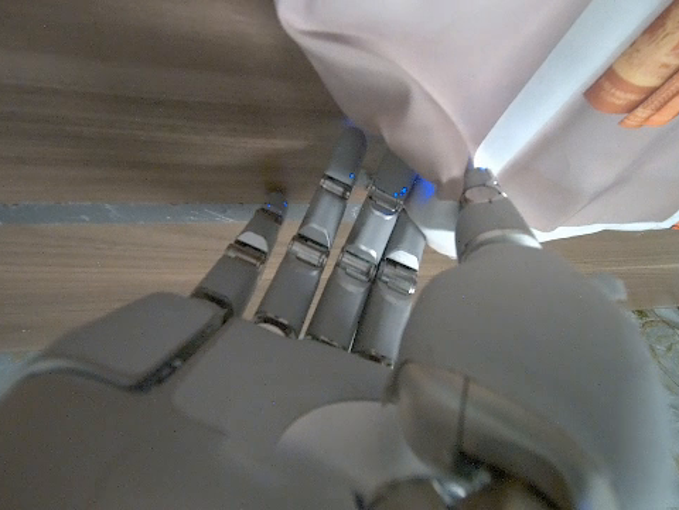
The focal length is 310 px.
lens-to-point at (x=477, y=434) distance: 1.8 inches
closest to lens, the point at (x=265, y=180) or the point at (x=350, y=71): the point at (x=350, y=71)
the point at (x=678, y=231) z distance from camera: 11.3 inches
the point at (x=401, y=142) distance from viewpoint: 4.7 inches
farther from viewpoint the point at (x=2, y=60) vs the point at (x=10, y=245): the point at (x=10, y=245)
